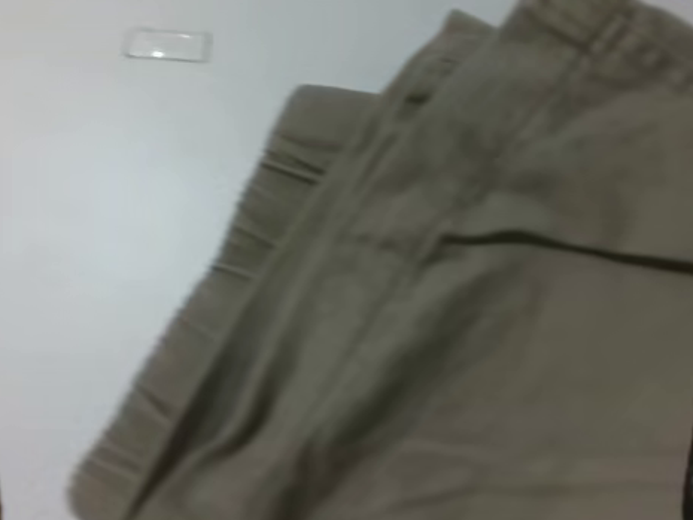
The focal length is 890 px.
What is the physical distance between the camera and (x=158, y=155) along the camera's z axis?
278 millimetres

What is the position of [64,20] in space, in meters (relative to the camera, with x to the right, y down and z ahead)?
(-0.093, -0.079, 0.291)

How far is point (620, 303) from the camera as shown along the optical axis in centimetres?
23.7

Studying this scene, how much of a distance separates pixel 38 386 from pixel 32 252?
0.04 m

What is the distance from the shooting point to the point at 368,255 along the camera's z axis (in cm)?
25.0

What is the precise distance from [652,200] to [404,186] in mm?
65

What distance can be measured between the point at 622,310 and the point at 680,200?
3.4 centimetres

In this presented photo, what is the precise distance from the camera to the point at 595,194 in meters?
0.24

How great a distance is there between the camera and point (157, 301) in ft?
0.89

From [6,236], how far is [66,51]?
0.06 m

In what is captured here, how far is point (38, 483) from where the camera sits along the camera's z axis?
25.3 centimetres

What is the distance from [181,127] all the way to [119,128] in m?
0.02

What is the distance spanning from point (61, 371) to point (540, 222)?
0.14 metres

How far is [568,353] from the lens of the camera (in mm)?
234

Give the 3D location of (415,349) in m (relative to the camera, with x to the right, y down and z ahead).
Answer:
(0.018, 0.024, 0.240)

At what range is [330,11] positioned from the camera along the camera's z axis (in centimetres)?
29.0

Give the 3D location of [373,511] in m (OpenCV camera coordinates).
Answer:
(0.007, 0.064, 0.233)

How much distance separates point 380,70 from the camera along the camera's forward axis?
280 millimetres
